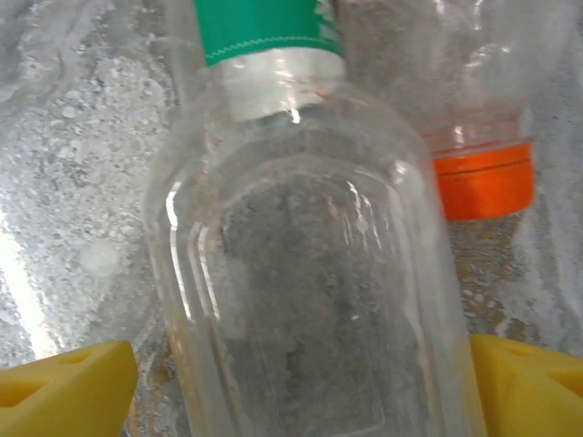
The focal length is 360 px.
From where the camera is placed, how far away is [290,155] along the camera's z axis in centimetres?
11.6

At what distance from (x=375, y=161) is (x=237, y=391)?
8.8cm

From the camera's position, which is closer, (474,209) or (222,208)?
(474,209)

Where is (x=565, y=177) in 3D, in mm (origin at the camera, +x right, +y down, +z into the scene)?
(94, -14, 121)

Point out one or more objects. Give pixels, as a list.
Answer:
- clear green-label bottle (301, 273)

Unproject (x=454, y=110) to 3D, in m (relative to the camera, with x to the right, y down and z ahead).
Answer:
(0.054, -0.036, 0.119)

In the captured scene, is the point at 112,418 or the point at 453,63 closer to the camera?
the point at 112,418

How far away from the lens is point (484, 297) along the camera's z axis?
12.0 centimetres

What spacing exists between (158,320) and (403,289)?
3.19 inches

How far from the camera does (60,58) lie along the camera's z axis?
112 mm

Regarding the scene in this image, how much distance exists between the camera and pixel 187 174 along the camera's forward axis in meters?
0.114

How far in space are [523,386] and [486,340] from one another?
0.054ft

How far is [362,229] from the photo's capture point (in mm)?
118

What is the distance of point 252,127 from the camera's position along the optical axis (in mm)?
115

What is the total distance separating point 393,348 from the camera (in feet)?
0.389

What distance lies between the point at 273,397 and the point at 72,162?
0.100 m

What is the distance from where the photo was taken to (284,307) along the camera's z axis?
4.59 inches
